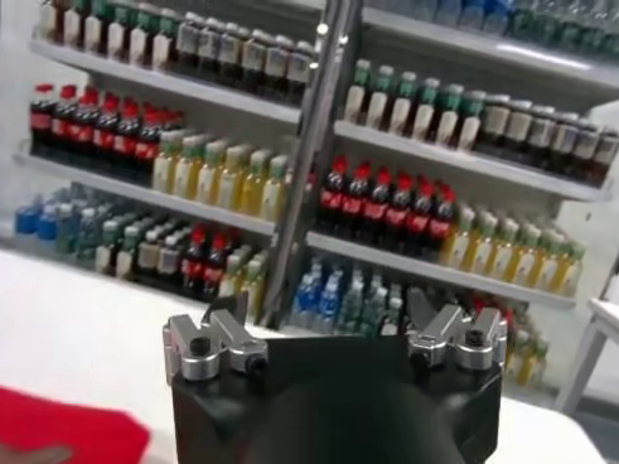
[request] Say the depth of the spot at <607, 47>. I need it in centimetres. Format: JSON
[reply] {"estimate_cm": 117.0}
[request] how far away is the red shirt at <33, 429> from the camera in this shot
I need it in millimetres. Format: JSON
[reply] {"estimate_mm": 330}
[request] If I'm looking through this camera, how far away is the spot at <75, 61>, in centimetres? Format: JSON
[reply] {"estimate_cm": 133.6}
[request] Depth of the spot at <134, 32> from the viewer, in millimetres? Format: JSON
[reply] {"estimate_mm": 1320}
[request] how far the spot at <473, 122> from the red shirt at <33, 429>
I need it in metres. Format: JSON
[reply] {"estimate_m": 1.248}
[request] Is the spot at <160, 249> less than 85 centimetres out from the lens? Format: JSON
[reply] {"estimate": false}
